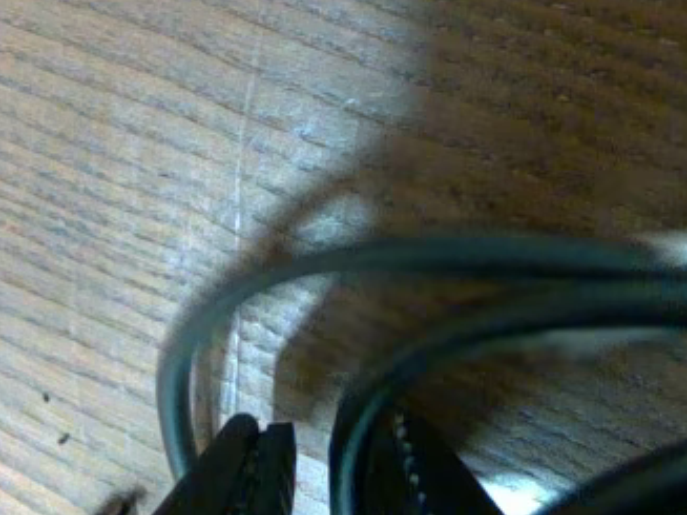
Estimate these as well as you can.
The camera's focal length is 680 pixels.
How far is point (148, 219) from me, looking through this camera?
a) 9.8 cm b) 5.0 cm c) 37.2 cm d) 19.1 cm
a
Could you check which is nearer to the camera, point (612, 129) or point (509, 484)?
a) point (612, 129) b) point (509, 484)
a
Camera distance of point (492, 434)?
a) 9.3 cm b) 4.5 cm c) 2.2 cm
a
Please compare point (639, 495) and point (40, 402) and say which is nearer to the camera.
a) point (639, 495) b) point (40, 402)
a
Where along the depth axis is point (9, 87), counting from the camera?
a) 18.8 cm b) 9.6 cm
b
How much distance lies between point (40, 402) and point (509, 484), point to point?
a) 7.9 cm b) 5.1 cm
a
